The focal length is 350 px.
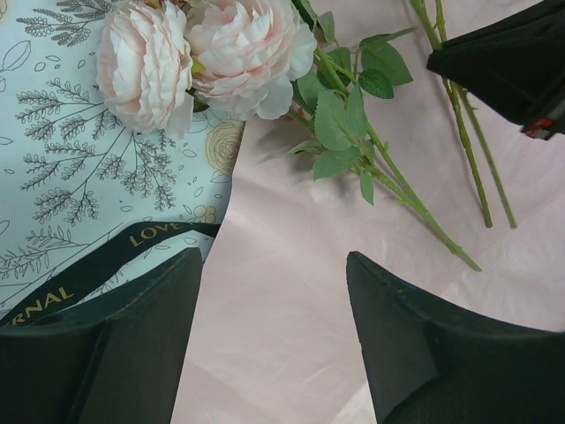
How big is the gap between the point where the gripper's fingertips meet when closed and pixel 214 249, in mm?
116

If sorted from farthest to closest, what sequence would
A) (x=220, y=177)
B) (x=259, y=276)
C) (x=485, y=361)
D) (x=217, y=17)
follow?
(x=259, y=276) > (x=220, y=177) > (x=217, y=17) > (x=485, y=361)

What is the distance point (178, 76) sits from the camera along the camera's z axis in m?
0.179

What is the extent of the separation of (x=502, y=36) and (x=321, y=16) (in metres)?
0.126

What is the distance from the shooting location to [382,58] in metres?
0.296

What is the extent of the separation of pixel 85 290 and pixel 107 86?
129 millimetres

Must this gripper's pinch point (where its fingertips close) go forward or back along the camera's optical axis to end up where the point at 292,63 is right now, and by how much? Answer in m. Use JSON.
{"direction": "forward", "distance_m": 0.040}

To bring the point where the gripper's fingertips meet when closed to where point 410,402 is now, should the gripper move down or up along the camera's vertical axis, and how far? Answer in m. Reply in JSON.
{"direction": "down", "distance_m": 0.025}

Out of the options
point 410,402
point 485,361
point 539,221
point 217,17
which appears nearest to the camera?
point 485,361

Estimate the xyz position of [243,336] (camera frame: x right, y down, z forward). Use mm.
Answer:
(-27, 101, 286)

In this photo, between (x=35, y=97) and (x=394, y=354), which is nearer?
(x=394, y=354)

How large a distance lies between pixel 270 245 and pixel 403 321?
0.646 ft

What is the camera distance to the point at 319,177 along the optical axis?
26.8 centimetres

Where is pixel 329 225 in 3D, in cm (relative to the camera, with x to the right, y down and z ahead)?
(4.7, 0.9, 30.4)

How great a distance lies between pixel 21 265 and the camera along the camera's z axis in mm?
209

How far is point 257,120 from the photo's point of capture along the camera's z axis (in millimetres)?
255

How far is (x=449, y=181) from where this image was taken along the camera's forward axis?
36.8 centimetres

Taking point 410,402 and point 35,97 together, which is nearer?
point 410,402

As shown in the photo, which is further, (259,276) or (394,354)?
(259,276)

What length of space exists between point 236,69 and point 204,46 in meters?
0.021

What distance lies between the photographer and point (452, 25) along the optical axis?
1.083 ft

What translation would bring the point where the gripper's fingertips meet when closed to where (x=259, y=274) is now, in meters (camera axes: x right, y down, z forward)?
(-0.012, 0.030, 0.131)

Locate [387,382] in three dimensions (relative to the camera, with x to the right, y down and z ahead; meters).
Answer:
(0.031, 0.046, 0.094)

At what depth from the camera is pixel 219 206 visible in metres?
0.260

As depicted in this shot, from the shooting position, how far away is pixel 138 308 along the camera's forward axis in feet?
0.275

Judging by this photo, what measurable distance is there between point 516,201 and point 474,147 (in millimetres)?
116
